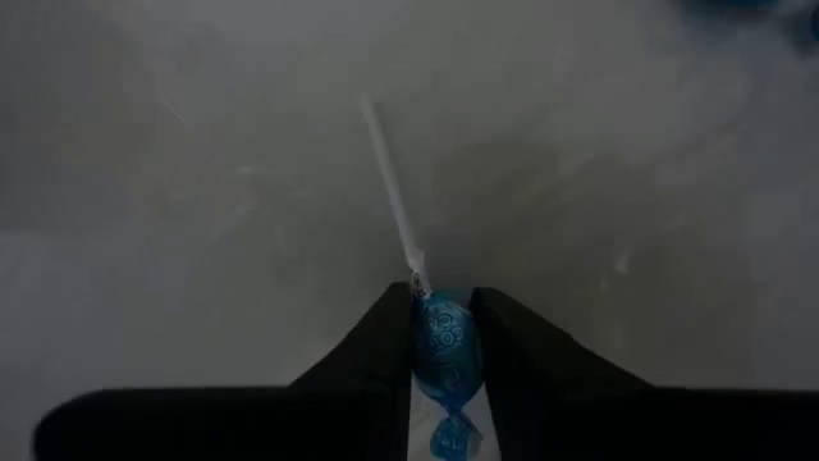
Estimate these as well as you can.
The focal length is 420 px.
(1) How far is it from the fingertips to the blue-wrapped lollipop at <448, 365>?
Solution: I'd put it at 0.024 metres.
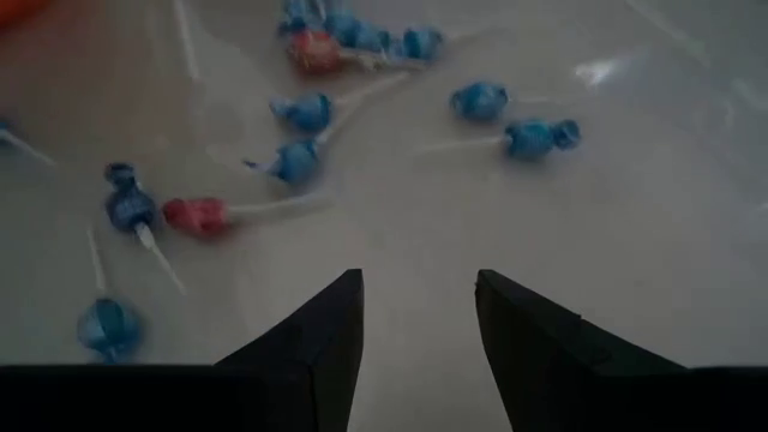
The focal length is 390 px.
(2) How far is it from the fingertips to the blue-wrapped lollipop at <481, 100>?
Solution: I'd put it at 0.145 metres.
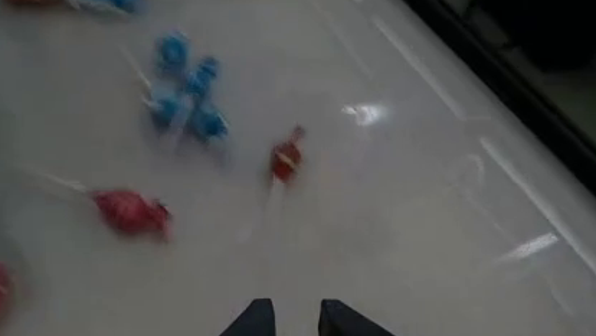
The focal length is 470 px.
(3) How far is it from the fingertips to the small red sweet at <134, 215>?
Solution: I'd put it at 0.154 metres.
